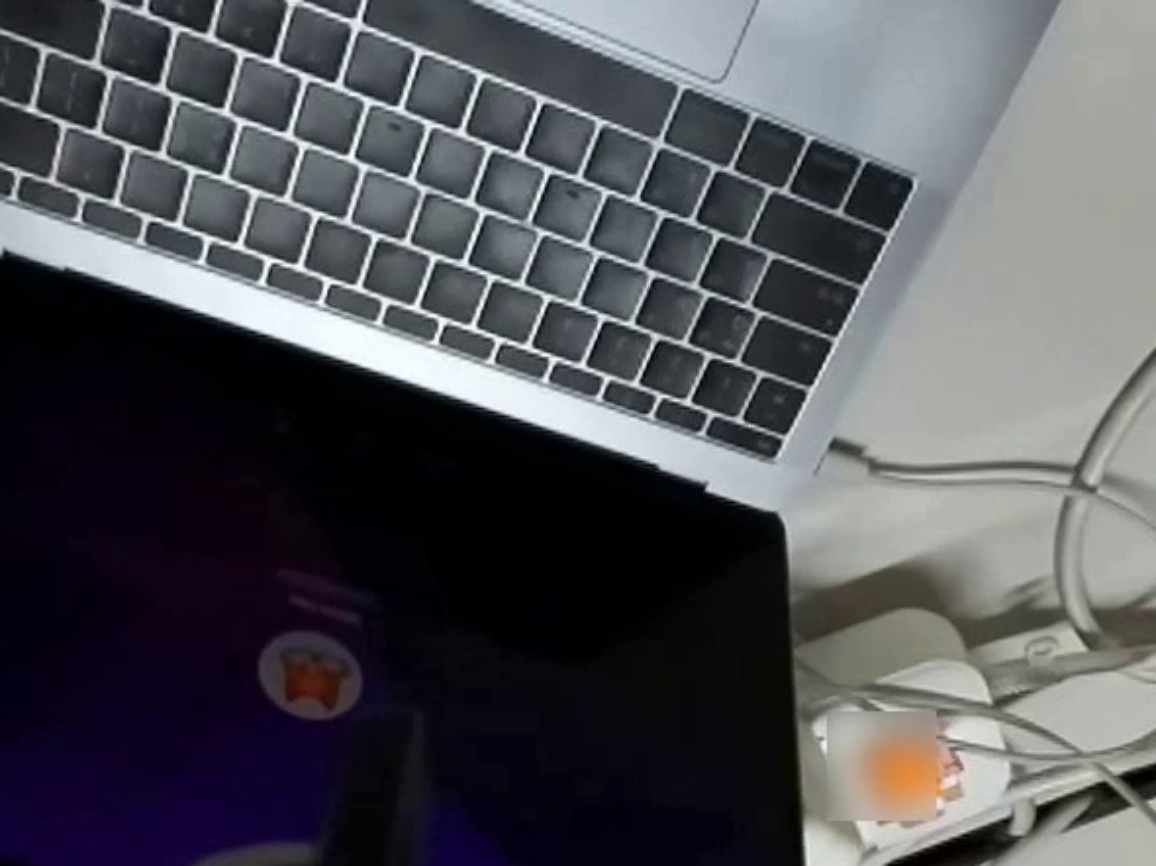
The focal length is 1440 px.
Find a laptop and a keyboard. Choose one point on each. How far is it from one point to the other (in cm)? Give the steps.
Laptop: at (533, 147), depth: about 43.1 cm
Keyboard: at (255, 104), depth: about 41.9 cm
Offset across the image: about 8.1 cm
Depth offset = 43.1 - 41.9 = 1.2 cm
Total distance = sqrt(offset across the image^2 + depth offset^2) = sqrt(8.1^2 + 1.2^2) = 8.2 cm
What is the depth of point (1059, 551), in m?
0.521
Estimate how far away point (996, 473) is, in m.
0.503
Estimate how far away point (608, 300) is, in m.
0.457
